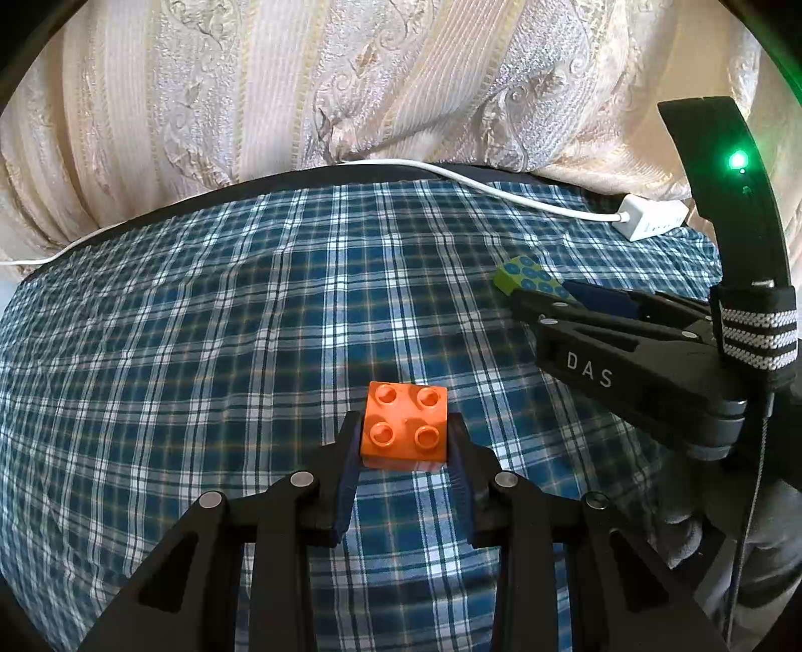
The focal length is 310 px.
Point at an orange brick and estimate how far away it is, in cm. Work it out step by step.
Location: (405, 417)
Edge pixels: (402, 470), (408, 384)
Size in the image = √((408 − 402)² + (470 − 384)²) = 86 px
Actual size ≈ 3.3 cm
Depth = focal length × actual size / size in the image = 310 × 3.3 / 86 = 11.9 cm
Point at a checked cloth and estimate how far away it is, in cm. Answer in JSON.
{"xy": [190, 354], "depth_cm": 15.2}
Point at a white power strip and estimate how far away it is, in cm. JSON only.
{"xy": [650, 218], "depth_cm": 22.9}
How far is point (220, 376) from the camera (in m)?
0.144
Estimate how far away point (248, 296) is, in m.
0.178
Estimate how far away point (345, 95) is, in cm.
21.1
